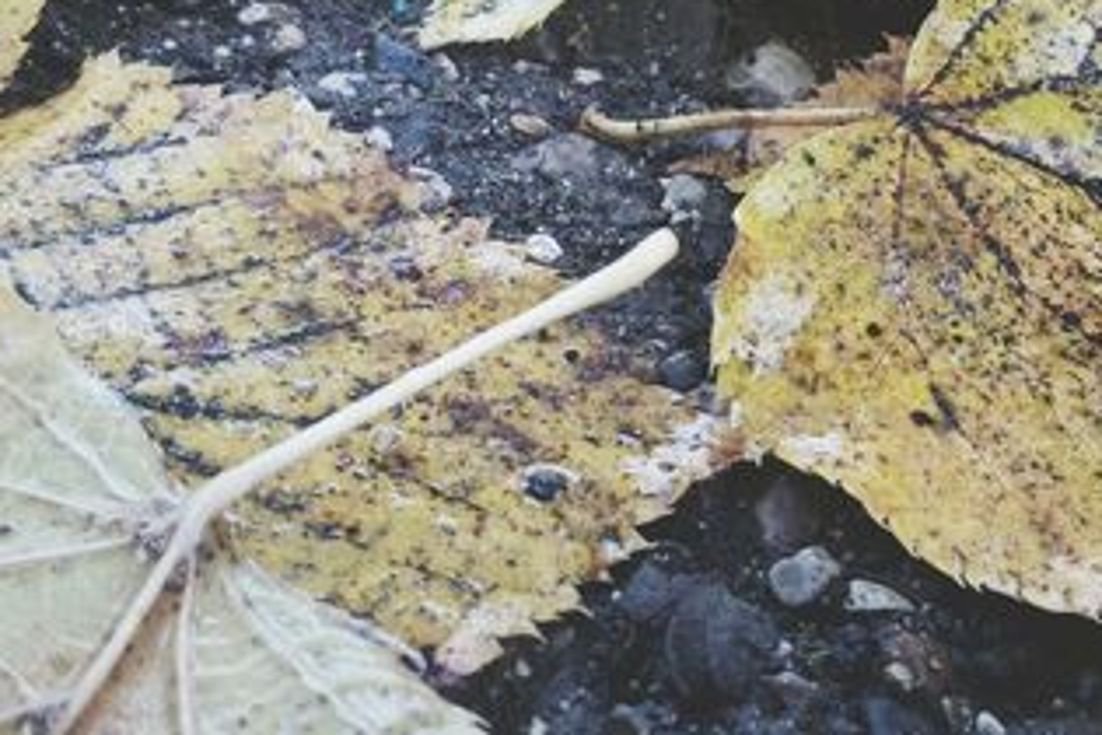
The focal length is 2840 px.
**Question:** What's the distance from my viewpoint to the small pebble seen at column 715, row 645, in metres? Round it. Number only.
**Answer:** 0.17

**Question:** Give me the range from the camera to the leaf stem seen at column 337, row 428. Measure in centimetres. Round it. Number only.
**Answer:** 17

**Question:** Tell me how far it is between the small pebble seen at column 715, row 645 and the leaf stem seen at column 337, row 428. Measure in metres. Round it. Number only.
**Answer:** 0.03

